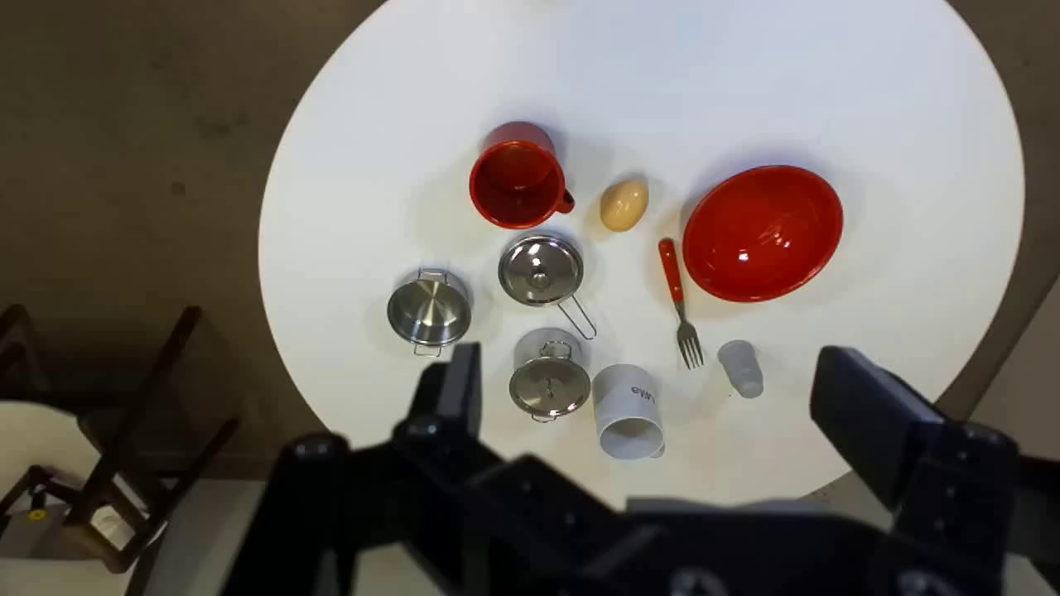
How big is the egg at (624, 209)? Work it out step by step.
Physical size: about 5.3 cm
Edge pixels: (624, 180), (624, 230)
Size in pixels = 230 - 180 = 50 px
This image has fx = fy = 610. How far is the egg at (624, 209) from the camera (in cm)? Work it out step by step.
Depth = focal length * physical size / size in pixels = 610 * 5.3 / 50 = 64.7 cm
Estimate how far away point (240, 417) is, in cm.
209.3
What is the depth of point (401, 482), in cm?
11.2
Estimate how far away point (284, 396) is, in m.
2.04
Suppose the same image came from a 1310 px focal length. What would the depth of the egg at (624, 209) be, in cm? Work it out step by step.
Depth = focal length * physical size / size in pixels = 1310 * 5.3 / 50 = 138.9 cm
